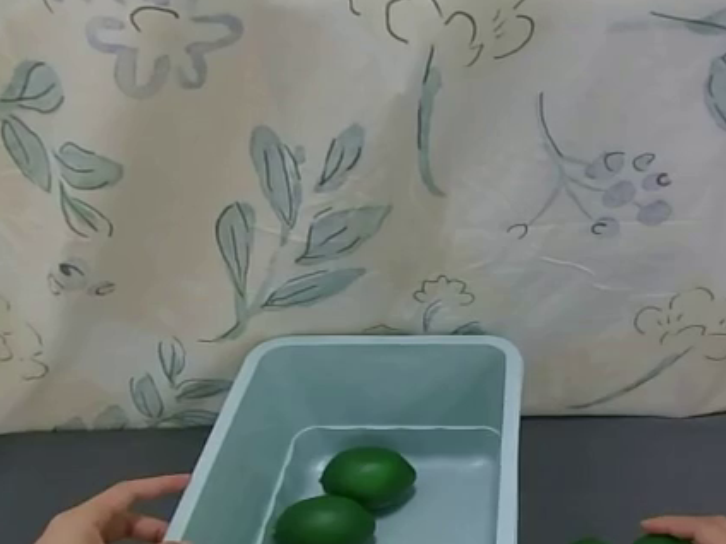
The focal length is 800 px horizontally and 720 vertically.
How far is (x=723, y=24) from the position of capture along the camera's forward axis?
0.47 meters

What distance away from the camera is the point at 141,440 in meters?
0.83

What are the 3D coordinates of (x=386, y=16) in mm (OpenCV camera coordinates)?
(15, -161, 481)

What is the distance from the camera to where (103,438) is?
823 mm

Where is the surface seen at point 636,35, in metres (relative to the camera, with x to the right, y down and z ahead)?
(0.165, -0.159, 0.483)

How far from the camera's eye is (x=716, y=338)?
2.066 feet

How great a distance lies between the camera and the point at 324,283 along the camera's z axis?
2.003ft

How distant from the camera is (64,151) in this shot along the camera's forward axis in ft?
1.88

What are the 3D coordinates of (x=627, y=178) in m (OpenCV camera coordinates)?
(0.182, -0.072, 0.543)

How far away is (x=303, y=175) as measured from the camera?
22.12 inches

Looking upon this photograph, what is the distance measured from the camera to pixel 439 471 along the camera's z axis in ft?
2.22

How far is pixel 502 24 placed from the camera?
18.92 inches
